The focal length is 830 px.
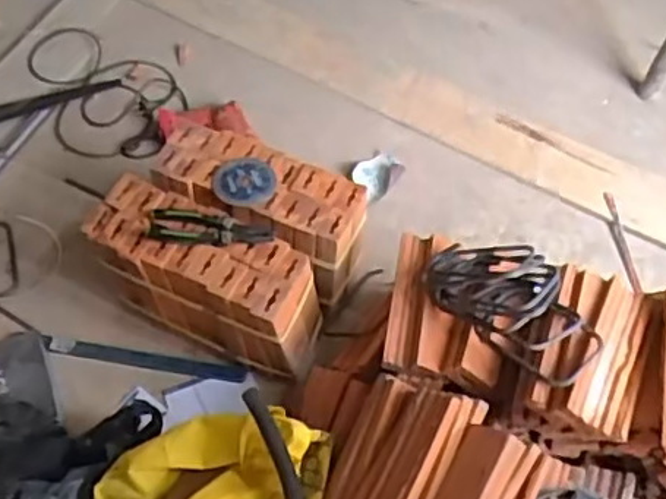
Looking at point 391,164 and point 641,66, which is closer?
point 391,164

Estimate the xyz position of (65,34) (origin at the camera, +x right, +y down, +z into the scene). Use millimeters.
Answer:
(-566, -454, 1752)

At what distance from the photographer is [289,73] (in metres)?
1.739

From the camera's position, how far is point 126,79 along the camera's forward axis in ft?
5.638

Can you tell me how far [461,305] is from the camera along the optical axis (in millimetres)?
1156

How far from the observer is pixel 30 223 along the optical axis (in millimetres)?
1538

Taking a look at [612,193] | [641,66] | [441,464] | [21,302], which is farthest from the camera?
[641,66]

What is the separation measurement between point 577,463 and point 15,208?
107.5cm

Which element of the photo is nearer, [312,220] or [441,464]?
[441,464]

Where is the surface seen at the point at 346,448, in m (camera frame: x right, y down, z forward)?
(0.018, 0.275, 1.149)

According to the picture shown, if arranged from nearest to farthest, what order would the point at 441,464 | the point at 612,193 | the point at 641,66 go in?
the point at 441,464
the point at 612,193
the point at 641,66

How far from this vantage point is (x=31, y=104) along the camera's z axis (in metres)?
1.659

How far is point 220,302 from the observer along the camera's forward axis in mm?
1248

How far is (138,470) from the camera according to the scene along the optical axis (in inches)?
45.89

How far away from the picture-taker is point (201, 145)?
1364 mm

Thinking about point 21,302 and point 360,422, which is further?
point 21,302

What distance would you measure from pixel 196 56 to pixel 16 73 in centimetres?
36.4

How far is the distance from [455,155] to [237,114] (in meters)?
0.442

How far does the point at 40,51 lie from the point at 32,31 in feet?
0.194

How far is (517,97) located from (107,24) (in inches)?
34.96

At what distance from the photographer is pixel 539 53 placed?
181.0cm

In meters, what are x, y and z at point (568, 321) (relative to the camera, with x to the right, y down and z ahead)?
(0.314, 0.096, 1.103)

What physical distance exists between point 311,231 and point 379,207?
330 mm
